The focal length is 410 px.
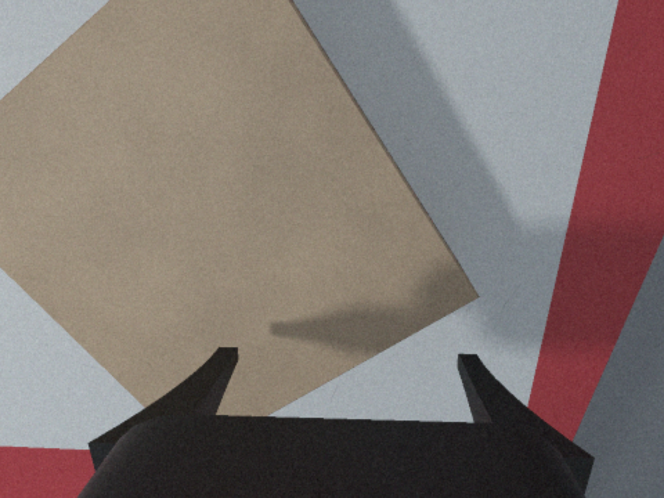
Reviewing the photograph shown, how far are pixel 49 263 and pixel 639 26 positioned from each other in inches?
10.33

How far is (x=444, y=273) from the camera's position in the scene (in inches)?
6.25

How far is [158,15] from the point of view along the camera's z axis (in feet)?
0.448

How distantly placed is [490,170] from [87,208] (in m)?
0.171

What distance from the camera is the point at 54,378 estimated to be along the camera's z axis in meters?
0.248

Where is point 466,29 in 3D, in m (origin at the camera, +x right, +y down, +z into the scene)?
(0.058, -0.093, 0.169)

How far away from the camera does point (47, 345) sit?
0.788 ft

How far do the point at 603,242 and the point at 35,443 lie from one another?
351 millimetres

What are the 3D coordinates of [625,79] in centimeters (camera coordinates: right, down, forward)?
(13.0, -7.4, 17.0)

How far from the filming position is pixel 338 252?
0.523 ft

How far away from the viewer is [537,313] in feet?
0.690

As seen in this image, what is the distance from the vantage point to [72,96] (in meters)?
0.148

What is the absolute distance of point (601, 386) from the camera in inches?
50.57

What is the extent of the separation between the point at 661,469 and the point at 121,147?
1.943m

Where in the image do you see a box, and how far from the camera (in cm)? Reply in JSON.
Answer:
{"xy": [201, 202], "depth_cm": 15.7}
